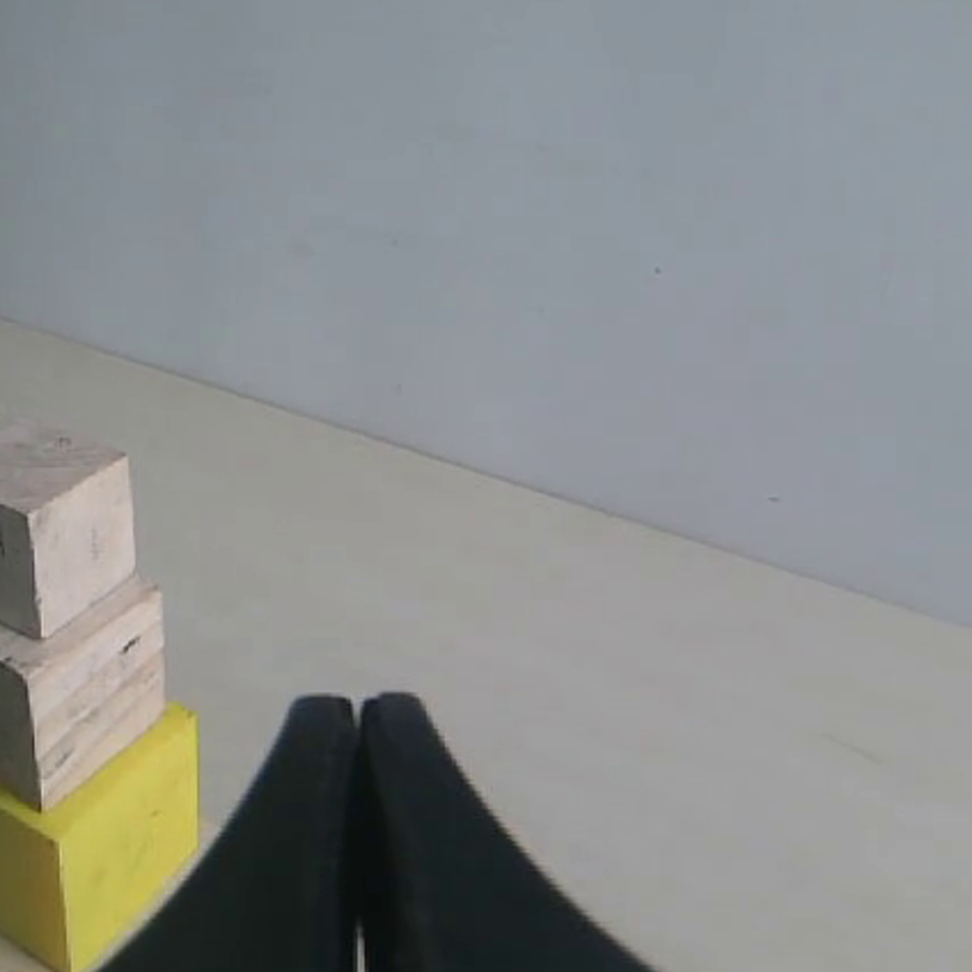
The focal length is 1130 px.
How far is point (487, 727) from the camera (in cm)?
54.9
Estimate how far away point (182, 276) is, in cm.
81.2
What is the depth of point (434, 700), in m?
0.564
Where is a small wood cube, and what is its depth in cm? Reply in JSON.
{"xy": [28, 510], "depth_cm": 28.2}
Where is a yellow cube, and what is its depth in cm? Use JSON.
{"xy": [63, 876], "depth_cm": 31.6}
